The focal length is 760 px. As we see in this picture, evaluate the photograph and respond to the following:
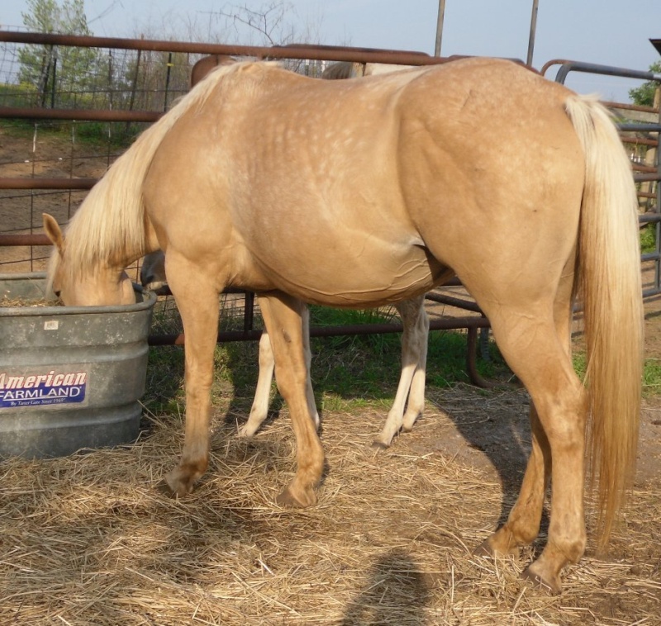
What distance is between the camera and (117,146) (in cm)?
1157

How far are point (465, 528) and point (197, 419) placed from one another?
129 centimetres

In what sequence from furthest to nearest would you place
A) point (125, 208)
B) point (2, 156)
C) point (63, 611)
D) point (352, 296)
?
point (2, 156)
point (125, 208)
point (352, 296)
point (63, 611)

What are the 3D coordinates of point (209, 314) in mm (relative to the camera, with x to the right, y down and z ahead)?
(-535, 5, 3363)

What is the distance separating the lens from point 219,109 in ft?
10.6

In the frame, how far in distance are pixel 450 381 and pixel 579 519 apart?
9.46 ft

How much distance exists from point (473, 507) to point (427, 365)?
7.56 ft

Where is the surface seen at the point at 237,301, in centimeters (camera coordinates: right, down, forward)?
(-85, -10, 700)

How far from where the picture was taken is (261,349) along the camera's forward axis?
172 inches

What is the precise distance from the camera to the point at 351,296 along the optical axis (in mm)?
2953

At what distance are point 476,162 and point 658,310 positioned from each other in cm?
596

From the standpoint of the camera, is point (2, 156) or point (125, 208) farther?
point (2, 156)

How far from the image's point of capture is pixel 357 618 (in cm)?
239

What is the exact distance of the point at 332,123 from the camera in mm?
2754

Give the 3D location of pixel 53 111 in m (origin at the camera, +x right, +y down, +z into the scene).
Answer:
(-1.56, -1.13, 4.27)

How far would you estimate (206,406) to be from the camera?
3494 mm

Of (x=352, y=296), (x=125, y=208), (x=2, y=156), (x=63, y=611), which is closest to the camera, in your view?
(x=63, y=611)

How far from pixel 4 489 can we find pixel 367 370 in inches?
108

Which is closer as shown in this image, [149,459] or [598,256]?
[598,256]

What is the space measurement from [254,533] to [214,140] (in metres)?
1.61

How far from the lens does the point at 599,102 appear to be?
2555mm

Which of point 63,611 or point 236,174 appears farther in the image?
point 236,174

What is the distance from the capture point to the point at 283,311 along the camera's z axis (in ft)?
11.7
